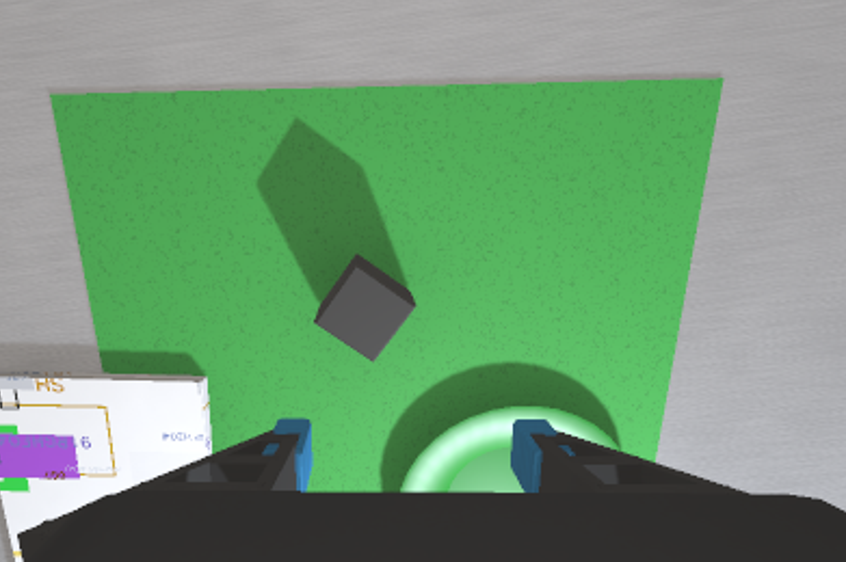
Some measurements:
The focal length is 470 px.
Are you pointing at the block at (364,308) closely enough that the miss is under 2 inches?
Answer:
Yes
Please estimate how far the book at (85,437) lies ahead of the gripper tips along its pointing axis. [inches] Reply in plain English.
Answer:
Roughly 5.9 inches.
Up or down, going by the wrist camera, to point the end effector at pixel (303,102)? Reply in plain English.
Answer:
Shift up, then it points at pixel (303,102).
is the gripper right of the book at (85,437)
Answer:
Yes
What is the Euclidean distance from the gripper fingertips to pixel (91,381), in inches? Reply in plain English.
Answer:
Around 9.3 inches to pixel (91,381).
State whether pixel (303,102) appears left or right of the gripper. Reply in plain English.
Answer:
Left for pixel (303,102).
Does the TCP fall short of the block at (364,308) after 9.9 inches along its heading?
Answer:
No
